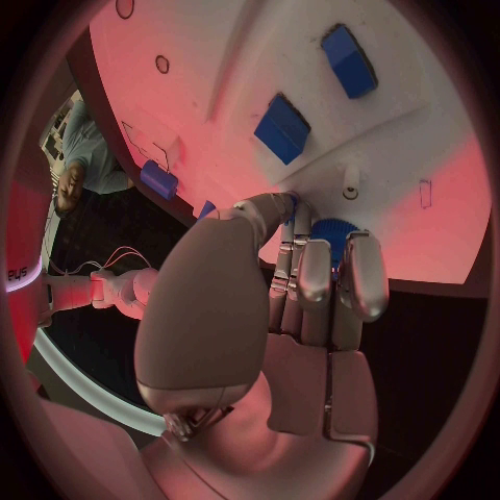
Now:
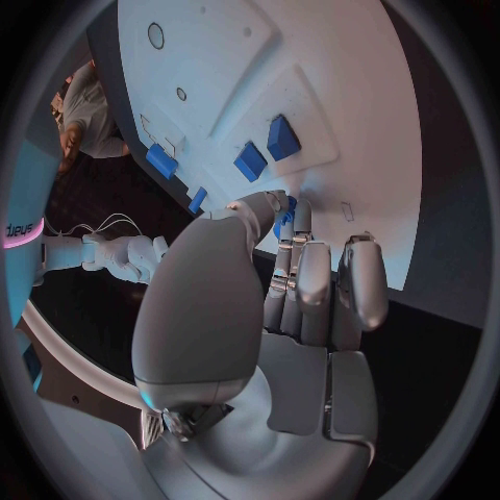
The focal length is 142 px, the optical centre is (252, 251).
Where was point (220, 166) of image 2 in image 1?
[229, 163]
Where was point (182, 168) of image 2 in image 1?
[183, 183]
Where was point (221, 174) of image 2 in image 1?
[231, 176]
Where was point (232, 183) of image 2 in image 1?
[248, 186]
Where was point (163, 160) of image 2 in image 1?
[159, 178]
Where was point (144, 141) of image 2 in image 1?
[136, 160]
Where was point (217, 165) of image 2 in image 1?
[224, 163]
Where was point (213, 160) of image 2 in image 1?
[218, 159]
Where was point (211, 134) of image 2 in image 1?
[212, 115]
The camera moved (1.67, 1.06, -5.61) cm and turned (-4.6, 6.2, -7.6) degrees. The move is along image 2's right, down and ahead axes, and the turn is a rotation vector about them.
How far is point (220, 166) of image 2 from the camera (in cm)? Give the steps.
Match in image 1: (229, 163)
Lens distortion: too large to triangulate
Depth ≈ 17.2 cm
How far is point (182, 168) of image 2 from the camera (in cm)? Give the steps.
Match in image 1: (183, 183)
Lens distortion: too large to triangulate
Depth ≈ 24.9 cm
